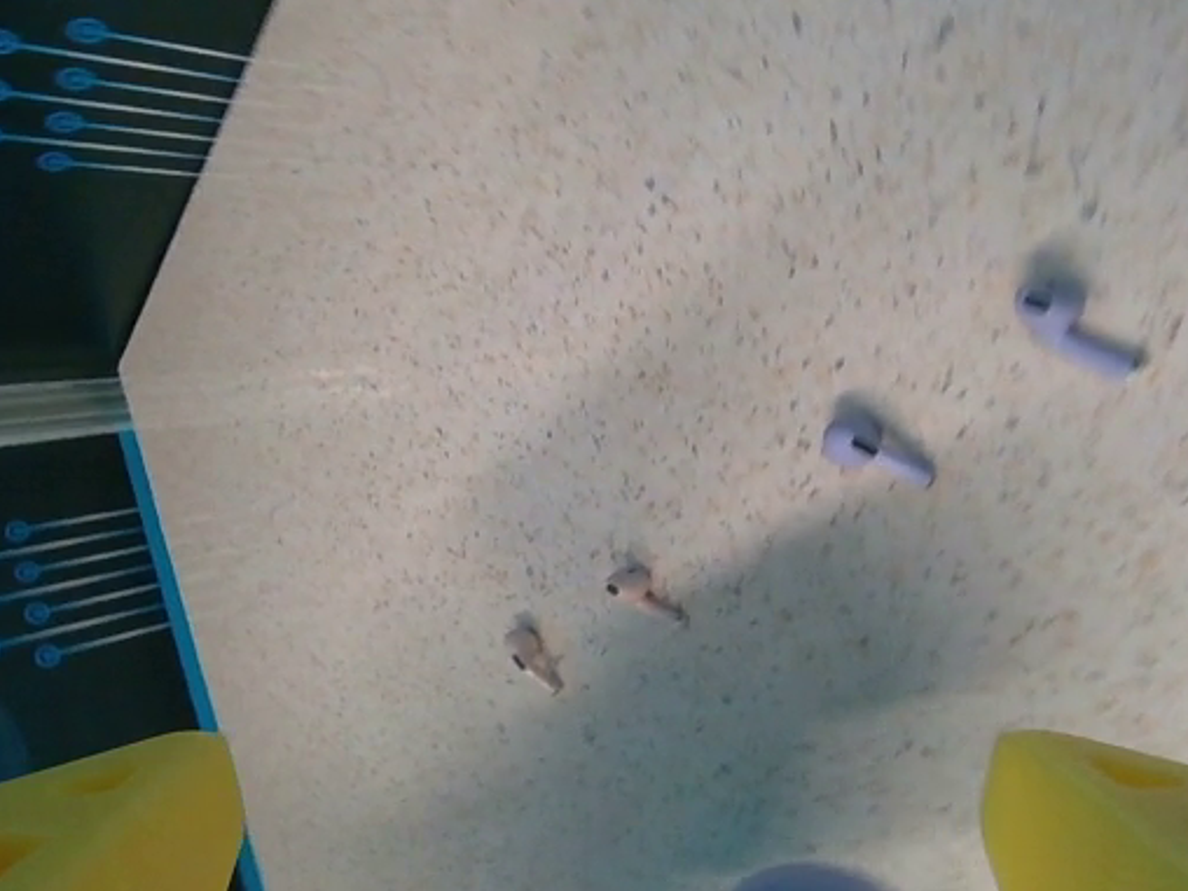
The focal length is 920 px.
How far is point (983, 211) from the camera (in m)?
0.234
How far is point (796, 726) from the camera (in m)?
0.299
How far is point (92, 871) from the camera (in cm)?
6.9
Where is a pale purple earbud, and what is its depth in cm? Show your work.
Position in the image: (1051, 305)
Opposite edges: (1032, 284), (1121, 380)
Apparent size = sqrt((1121 - 1032)^2 + (380 - 284)^2) = 131 px
Real size ≈ 3.1 cm
Depth = focal length * real size / apparent size = 920 * 3.1 / 131 = 21.8 cm
